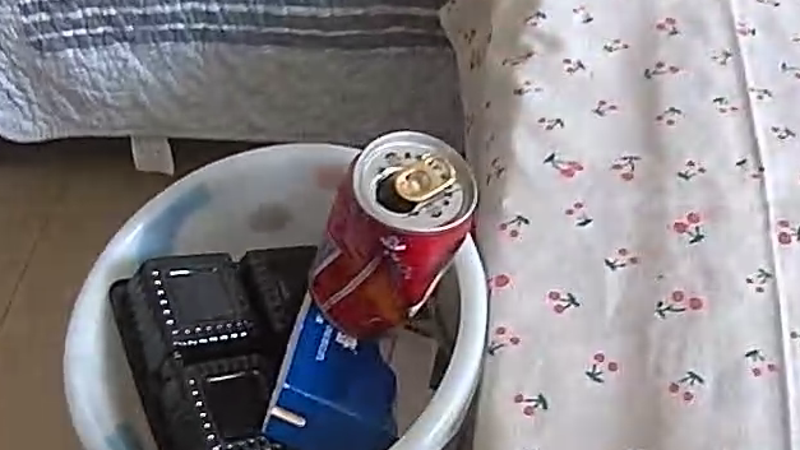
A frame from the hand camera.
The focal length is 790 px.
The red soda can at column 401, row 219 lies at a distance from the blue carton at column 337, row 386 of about 8 centimetres.
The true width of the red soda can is 5 centimetres.
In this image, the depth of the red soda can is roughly 29 centimetres.
